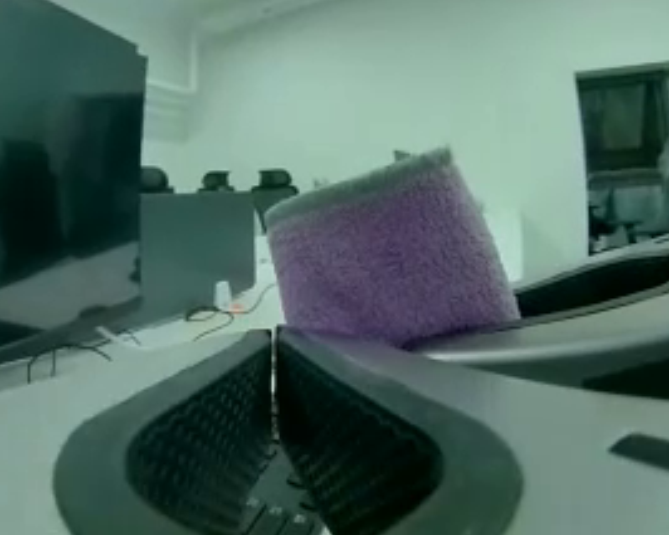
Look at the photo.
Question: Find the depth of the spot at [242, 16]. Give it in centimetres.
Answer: ~324.9 centimetres

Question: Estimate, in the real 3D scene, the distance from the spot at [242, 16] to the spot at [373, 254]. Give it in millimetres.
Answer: ~4157 millimetres

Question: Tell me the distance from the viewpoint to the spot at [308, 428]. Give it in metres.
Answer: ~0.106 metres

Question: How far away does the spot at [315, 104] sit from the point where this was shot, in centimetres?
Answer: ~329.1 centimetres

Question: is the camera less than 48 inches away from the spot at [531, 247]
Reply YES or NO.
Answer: NO

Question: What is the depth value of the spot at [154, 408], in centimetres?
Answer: ~6.8 centimetres

